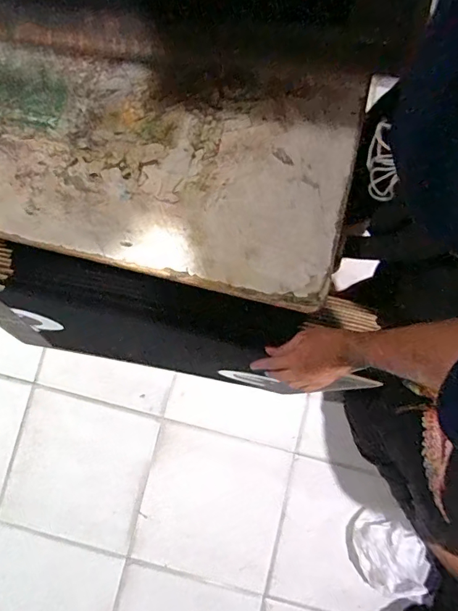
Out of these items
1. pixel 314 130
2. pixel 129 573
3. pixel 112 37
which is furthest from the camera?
pixel 129 573

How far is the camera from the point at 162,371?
128.7 centimetres

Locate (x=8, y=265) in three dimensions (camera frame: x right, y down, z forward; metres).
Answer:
(-0.379, -0.070, 0.671)

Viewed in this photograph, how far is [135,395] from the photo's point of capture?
49.33 inches

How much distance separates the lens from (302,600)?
1.279m

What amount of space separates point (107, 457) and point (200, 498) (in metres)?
0.302

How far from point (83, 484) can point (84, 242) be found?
936 millimetres

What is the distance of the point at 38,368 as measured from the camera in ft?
3.963

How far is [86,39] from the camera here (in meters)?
0.540

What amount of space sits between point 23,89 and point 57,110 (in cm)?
5.8

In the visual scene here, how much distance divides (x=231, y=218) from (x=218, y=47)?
235 mm

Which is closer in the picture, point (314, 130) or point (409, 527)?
point (314, 130)

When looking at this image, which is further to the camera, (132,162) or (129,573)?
(129,573)

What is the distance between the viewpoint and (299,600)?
4.191ft

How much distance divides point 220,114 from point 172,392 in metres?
0.889

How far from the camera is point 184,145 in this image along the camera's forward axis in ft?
1.882

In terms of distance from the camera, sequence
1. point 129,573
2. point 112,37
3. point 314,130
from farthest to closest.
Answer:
1. point 129,573
2. point 314,130
3. point 112,37

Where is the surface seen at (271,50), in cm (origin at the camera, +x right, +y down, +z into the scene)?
(4.8, -34.5, 58.7)

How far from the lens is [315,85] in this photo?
0.604 metres

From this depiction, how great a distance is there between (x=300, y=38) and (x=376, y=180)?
232mm

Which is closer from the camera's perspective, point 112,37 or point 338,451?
point 112,37

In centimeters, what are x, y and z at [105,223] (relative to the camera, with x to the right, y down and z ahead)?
(-16.8, -10.9, 54.1)

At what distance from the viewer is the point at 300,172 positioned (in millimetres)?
592
